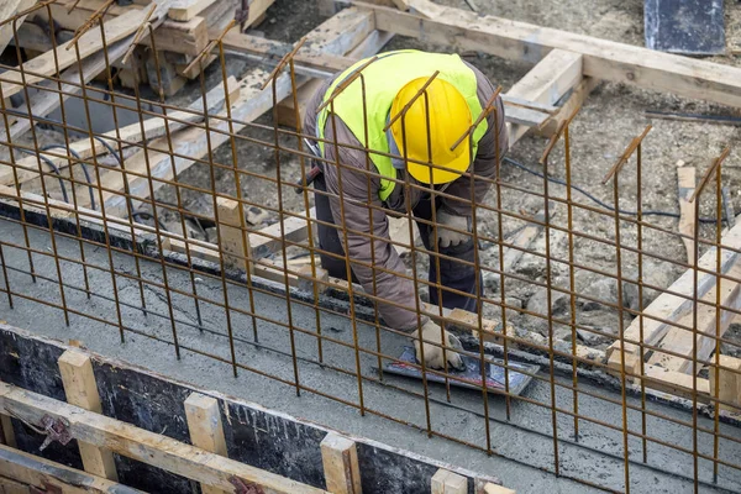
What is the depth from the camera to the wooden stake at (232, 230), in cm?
1027.3
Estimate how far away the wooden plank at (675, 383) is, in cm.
923.4
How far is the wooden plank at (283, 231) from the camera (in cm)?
1276.6
